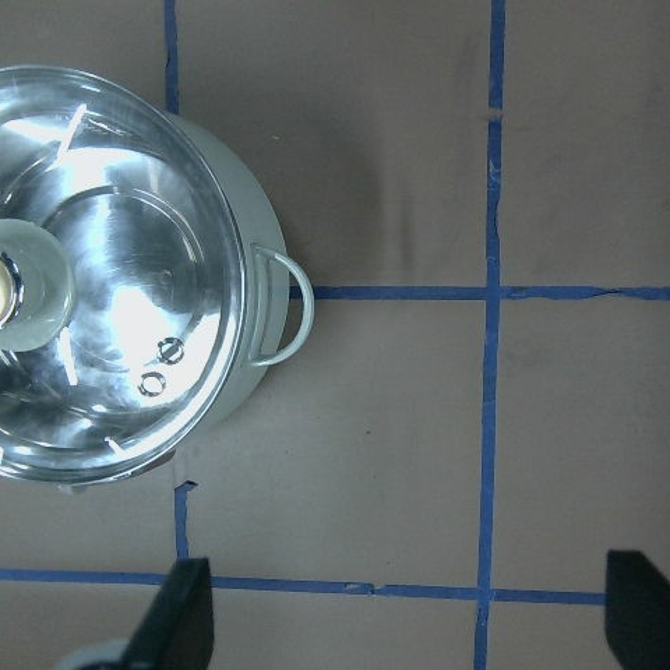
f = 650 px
Prompt: i need the depth for the lid at pixel (53, 150)
Measure in metres.
Response: It's 0.440m away.

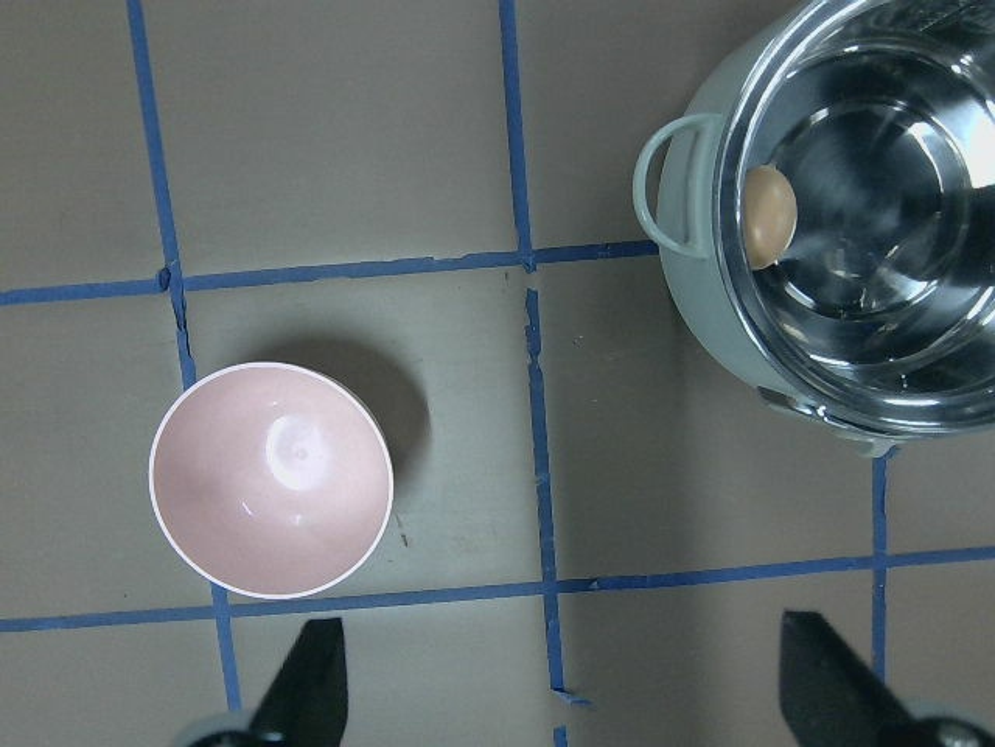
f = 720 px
Prompt: i need the depth for the pot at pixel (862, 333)
Measure in metres.
Response: It's 0.454m away.

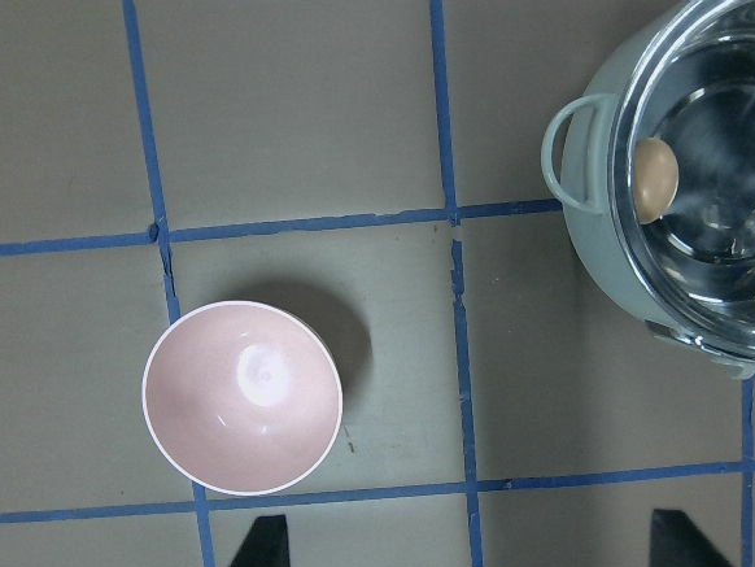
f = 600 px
Prompt: i need the depth for the pot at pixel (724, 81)
Measure in metres.
Response: It's 0.438m away.

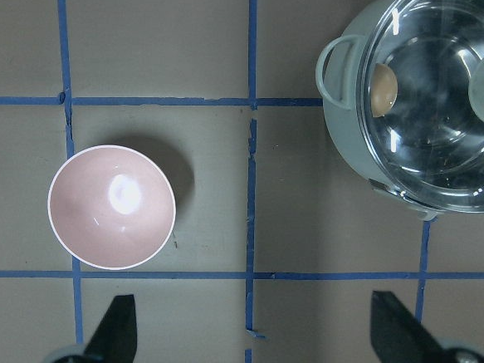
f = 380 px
Prompt: i need the depth for the lid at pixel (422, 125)
Measure in metres.
Response: It's 0.468m away.

